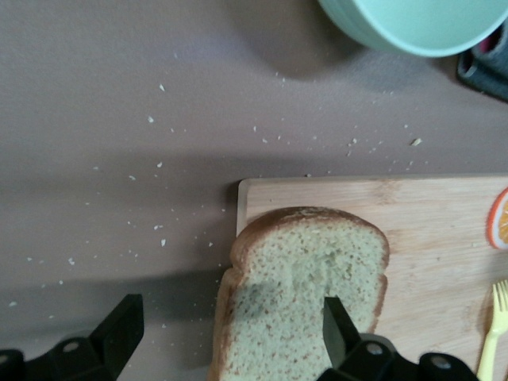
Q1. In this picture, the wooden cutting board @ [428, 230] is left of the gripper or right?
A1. Right

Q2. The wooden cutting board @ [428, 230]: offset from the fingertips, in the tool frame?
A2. Right: 0.138 m, up: 0.024 m and forward: 0.063 m

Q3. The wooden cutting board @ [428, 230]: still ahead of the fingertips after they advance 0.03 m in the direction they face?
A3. Yes

